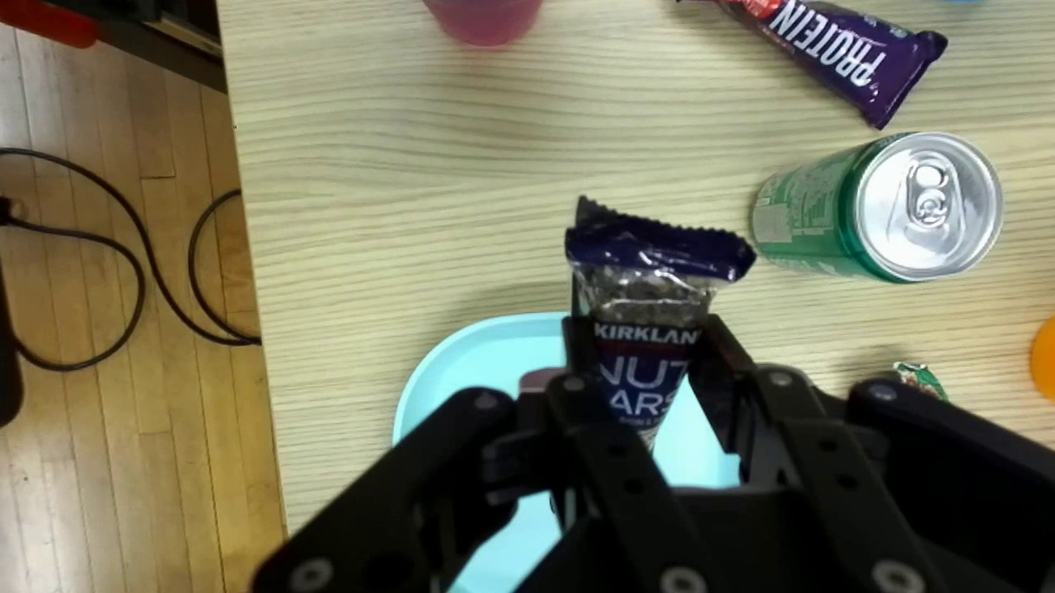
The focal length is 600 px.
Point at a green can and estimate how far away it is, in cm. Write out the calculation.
Pixel: (874, 205)
Opposite edges: (863, 145), (891, 282)
Apparent size = √((891 - 863)² + (282 - 145)²) = 140 px
True size ≈ 5.2 cm
Distance = focal length × true size / apparent size = 600 × 5.2 / 140 = 22.3 cm
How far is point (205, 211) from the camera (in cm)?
107.0
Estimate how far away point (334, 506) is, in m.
0.093
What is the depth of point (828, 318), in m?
0.332
